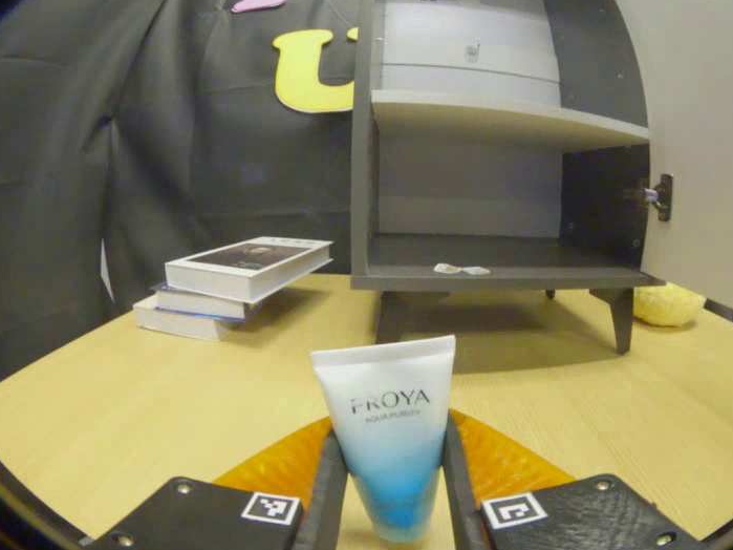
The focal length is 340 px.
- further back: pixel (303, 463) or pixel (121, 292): Pixel (121, 292)
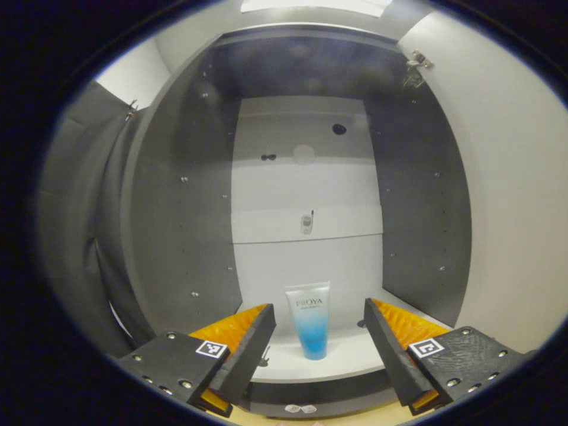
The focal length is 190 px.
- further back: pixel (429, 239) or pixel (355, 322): Pixel (355, 322)
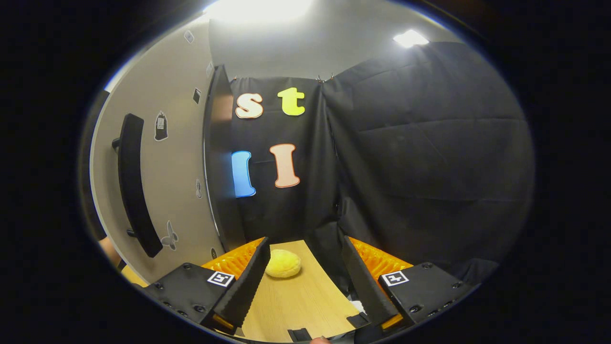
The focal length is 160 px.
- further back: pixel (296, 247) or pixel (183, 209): Pixel (296, 247)
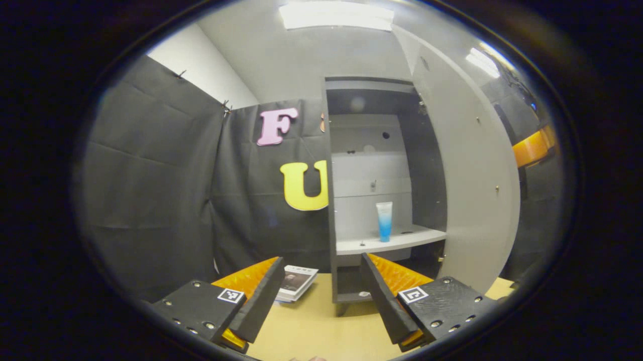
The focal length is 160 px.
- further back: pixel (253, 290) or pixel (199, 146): Pixel (199, 146)
